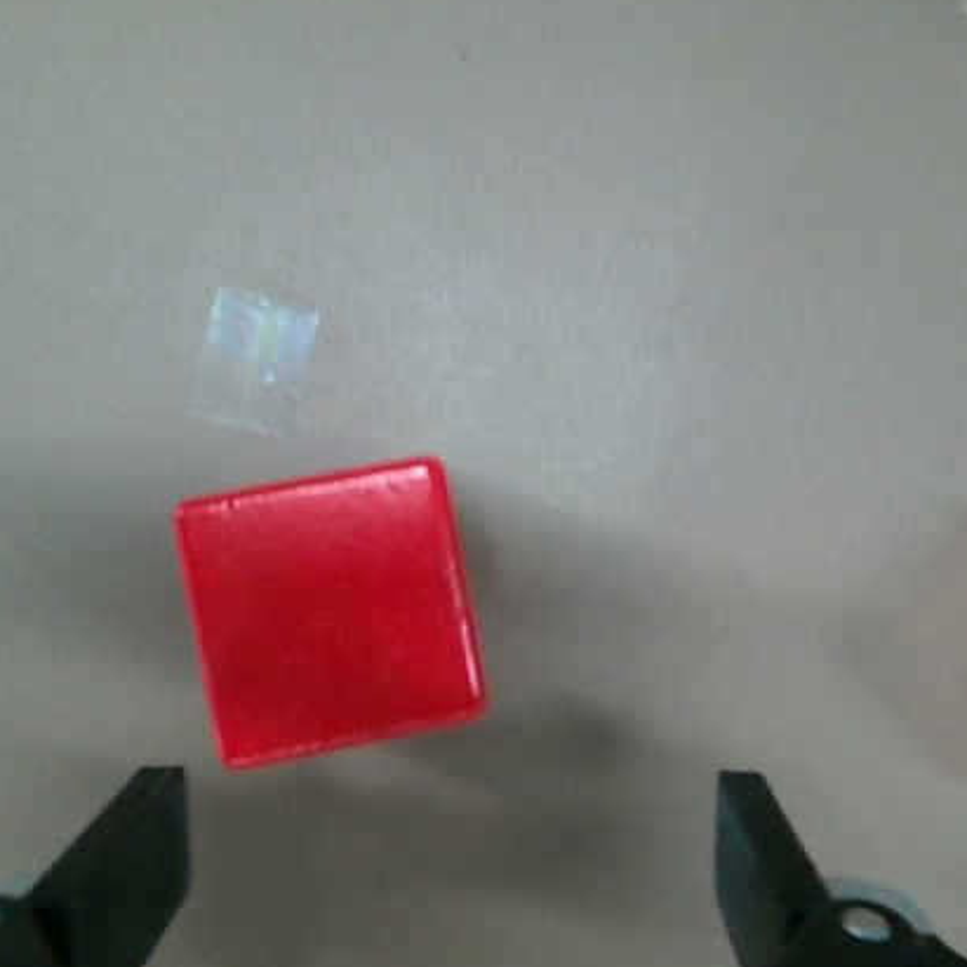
Determine the displacement, expressed in the gripper frame, that brings the fingertips to the deep red block @ (x=323, y=579). [m]
=> left by 0.022 m / up by 0.040 m / back by 0.002 m
